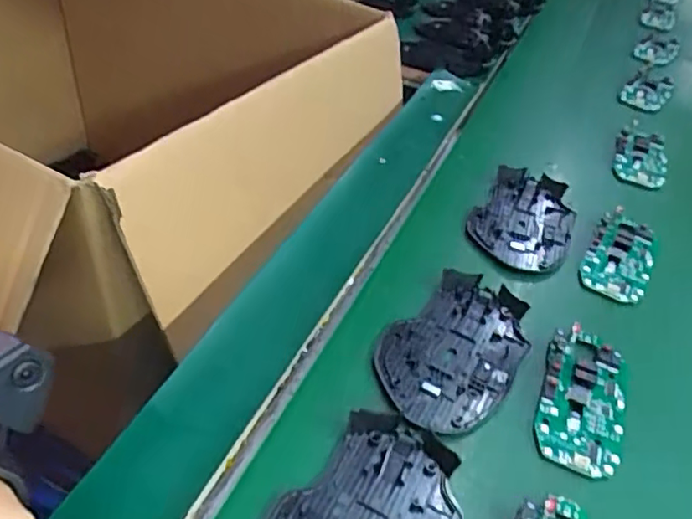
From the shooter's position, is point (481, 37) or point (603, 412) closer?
point (603, 412)

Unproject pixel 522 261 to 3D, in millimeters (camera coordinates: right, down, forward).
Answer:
(124, 1, 415)

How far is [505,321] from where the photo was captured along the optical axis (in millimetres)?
368

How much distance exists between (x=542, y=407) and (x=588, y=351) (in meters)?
0.056

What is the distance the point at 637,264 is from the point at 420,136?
7.80 inches

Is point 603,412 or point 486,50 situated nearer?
point 603,412

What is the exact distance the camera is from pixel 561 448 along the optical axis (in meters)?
0.309

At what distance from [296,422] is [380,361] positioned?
6.0 centimetres

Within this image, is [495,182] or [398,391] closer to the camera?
[398,391]

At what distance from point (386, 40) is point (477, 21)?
0.198 metres

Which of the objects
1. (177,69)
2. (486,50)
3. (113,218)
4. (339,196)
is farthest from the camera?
(177,69)

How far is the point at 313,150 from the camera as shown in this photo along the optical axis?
427 mm

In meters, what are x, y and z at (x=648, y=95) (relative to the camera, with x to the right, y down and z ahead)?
(0.313, -0.170, 0.608)

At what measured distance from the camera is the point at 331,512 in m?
0.270

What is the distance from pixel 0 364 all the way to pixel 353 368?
0.179 m

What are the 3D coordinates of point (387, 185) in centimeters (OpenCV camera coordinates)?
(3.2, -5.6, 44.8)

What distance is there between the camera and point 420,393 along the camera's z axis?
0.322m

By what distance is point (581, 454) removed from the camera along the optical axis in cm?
30.6

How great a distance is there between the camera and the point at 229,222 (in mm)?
458

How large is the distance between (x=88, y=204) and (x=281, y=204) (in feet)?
0.495

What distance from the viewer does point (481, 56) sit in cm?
60.2

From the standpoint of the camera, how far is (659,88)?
62.0cm

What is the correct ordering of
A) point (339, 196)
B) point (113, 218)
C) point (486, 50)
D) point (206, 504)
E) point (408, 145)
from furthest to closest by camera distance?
point (486, 50)
point (408, 145)
point (339, 196)
point (113, 218)
point (206, 504)
